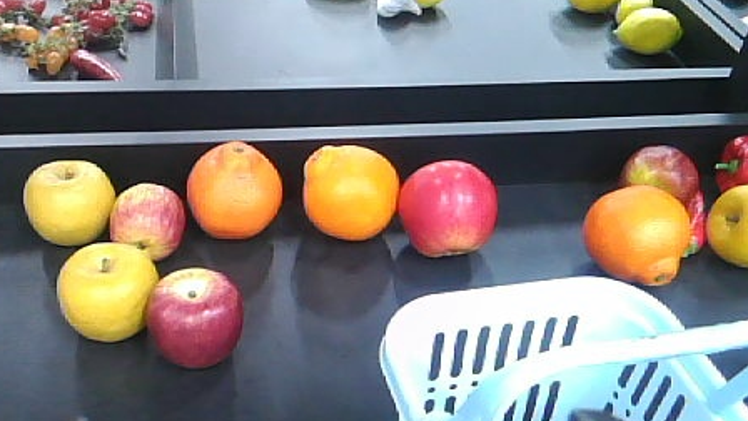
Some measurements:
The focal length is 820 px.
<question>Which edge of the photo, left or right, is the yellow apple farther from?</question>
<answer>right</answer>
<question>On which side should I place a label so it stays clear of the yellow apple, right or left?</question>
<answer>right</answer>
